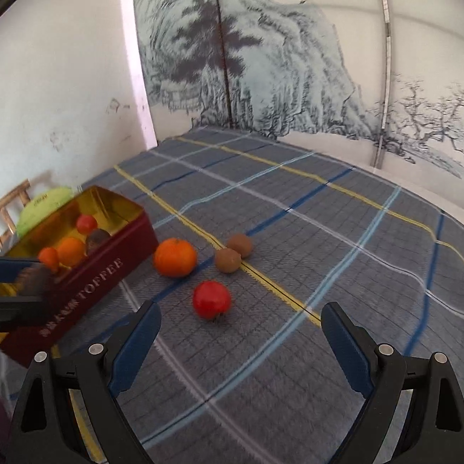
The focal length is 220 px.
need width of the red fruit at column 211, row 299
0.03 meters
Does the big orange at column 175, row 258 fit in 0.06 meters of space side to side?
yes
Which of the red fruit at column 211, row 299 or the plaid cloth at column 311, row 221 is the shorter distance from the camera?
the red fruit
